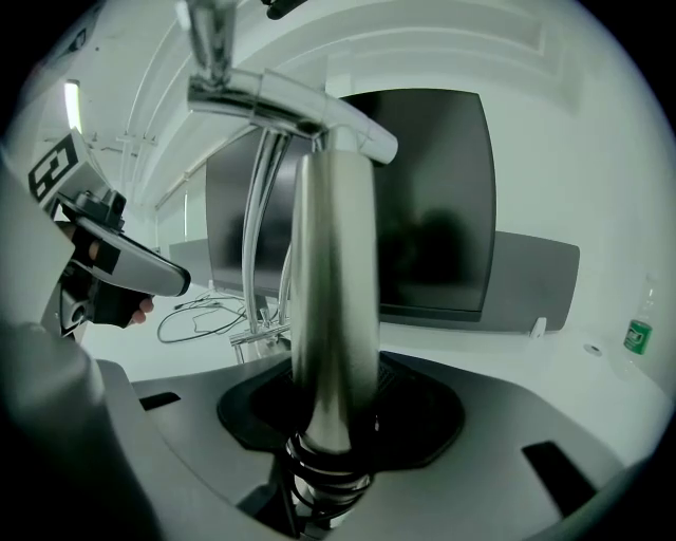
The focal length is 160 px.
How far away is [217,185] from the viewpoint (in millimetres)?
307

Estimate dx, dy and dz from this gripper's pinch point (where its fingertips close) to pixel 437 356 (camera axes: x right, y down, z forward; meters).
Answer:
(0.196, 0.114, 0.149)

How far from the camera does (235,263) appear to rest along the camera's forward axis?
1.095ft

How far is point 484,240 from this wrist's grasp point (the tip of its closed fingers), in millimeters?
235

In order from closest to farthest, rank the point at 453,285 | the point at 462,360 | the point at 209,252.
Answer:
the point at 453,285
the point at 462,360
the point at 209,252

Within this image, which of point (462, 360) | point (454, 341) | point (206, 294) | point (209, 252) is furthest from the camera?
point (206, 294)

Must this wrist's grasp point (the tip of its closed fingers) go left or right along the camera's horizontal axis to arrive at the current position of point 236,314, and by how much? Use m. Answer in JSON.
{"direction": "left", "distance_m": 0.316}

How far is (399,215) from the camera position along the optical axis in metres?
0.20

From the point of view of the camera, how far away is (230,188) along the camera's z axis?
0.962 feet

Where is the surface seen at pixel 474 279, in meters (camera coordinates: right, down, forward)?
(0.193, 0.014, 0.187)

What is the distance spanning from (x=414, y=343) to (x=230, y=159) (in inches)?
22.68

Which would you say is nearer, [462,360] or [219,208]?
[462,360]

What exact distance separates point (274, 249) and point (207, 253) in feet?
1.93

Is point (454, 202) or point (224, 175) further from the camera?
point (224, 175)

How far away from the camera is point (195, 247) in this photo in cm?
65.8

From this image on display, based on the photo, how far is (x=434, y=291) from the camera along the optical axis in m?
0.21

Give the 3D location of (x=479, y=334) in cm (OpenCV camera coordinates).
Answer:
(34.5, 16.0, 30.3)

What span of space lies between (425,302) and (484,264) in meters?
0.10

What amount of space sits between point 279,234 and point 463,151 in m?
0.32

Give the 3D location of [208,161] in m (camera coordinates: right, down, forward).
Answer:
(-0.348, -0.290, 0.305)

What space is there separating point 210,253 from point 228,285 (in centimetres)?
10.7

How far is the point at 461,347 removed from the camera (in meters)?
0.27

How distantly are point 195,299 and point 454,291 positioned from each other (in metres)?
0.82

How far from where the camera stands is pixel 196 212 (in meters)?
0.65

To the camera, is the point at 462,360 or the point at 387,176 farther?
the point at 462,360

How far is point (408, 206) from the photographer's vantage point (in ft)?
0.65

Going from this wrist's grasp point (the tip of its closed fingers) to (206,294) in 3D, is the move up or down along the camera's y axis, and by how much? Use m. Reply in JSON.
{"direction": "down", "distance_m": 0.057}
